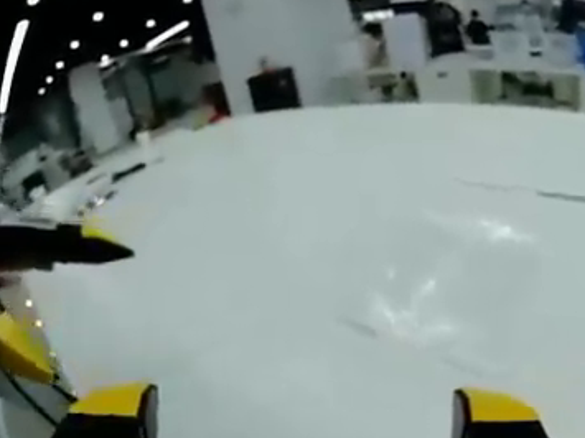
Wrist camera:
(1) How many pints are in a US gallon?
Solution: There are 8 US pints in a US gallon.
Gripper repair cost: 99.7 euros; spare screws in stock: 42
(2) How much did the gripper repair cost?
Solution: 99.7 euros
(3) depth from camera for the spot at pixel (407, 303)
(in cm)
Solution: 32.4
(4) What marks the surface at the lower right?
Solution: Bright, shiny patches of glare
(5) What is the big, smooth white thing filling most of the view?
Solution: Table
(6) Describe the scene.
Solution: A large white surface fills most of the view, with black and yellow gripper parts at the bottom and left edges. Shiny highlights show on the right side of the surface. Behind it is a blurry, cluttered indoor space with bright lights against a dark ceiling.
